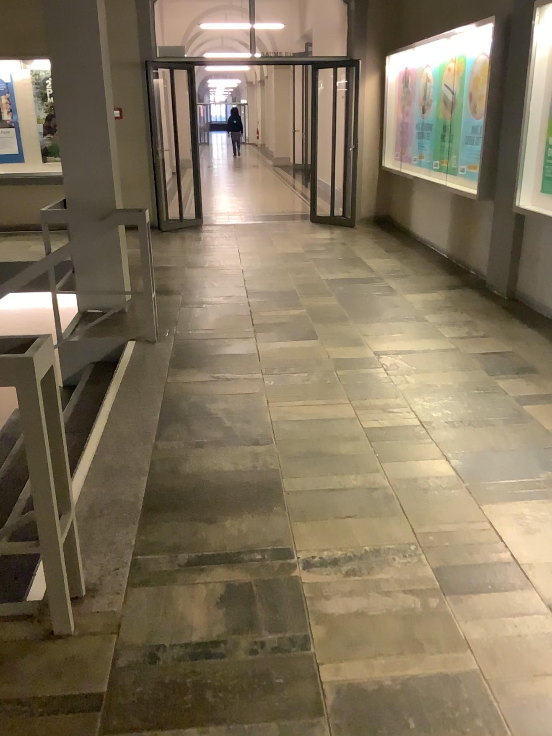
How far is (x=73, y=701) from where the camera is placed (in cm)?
180

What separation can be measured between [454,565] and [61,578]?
51.2 inches

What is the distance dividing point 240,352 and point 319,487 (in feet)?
5.67

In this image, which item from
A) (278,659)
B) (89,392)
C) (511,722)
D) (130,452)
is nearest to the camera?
(511,722)

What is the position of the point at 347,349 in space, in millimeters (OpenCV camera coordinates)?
(473, -126, 4422)

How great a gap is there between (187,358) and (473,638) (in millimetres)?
2716

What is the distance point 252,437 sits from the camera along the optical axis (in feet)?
10.7

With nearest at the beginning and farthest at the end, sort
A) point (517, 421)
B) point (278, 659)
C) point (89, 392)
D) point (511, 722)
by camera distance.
point (511, 722), point (278, 659), point (517, 421), point (89, 392)

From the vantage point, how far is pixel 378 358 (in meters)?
4.26

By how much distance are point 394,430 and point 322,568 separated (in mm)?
1151

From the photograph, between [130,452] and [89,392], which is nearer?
[130,452]

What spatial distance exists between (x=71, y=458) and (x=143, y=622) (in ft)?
3.93

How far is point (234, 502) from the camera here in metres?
2.73

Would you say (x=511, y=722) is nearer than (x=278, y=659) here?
Yes

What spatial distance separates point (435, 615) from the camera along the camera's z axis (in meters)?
2.09

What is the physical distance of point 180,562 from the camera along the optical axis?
2358mm

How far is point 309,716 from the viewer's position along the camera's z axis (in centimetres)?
175

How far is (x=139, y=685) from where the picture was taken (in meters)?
1.85

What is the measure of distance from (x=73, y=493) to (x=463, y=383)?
228cm

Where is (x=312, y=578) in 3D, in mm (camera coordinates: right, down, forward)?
(125, 712, 2268)

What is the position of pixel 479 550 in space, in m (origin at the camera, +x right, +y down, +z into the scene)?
(0.73, 0.65, 2.40)

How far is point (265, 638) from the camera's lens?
6.61 ft

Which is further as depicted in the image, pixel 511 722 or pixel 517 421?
pixel 517 421
